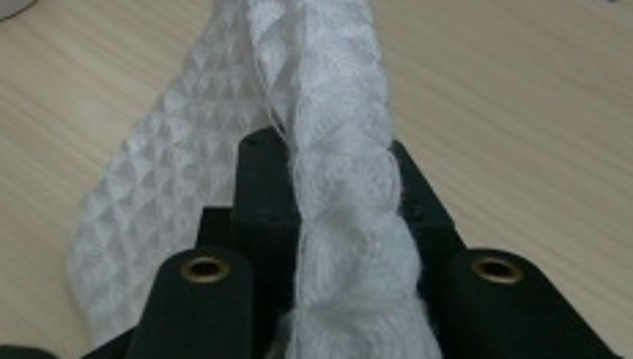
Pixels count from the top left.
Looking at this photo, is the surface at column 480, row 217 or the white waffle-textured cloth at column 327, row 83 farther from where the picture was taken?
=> surface at column 480, row 217
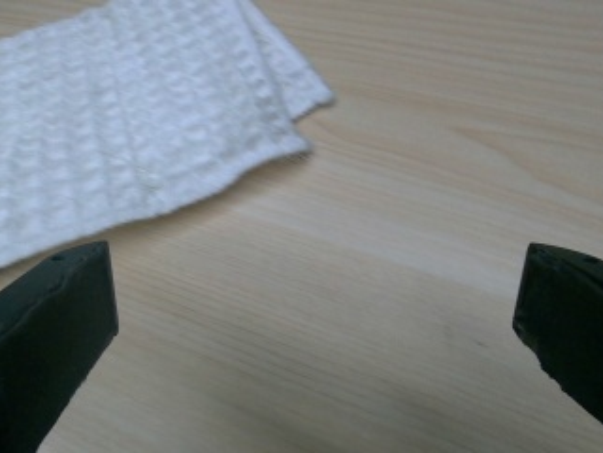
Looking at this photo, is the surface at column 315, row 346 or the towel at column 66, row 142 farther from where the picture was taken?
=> towel at column 66, row 142
